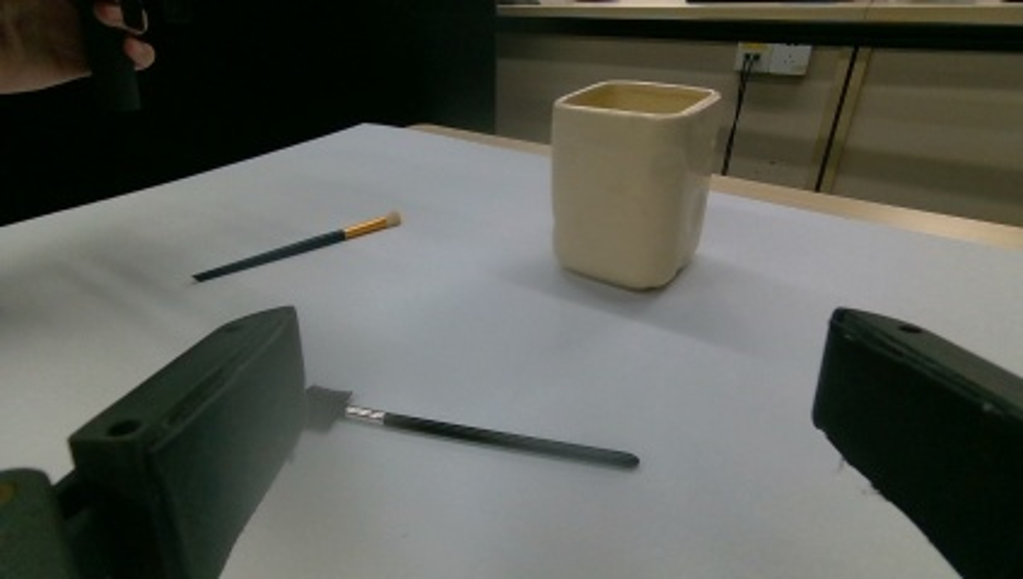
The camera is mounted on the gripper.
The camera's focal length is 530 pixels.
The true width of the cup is 10 centimetres.
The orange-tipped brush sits 40 centimetres from the camera.
